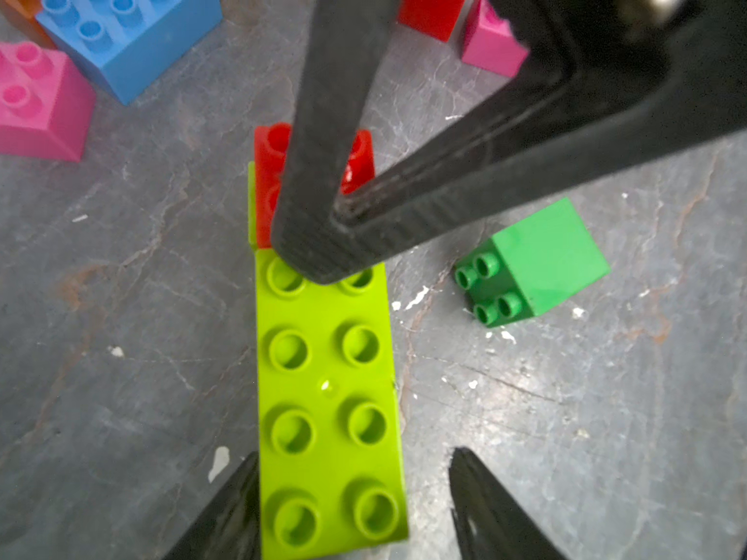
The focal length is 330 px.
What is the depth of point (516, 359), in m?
0.14
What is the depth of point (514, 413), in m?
0.14
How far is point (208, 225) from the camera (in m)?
0.14
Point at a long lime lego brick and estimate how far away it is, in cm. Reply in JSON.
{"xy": [332, 491], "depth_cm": 7.1}
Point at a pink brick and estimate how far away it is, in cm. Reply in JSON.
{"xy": [21, 98], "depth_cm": 11.8}
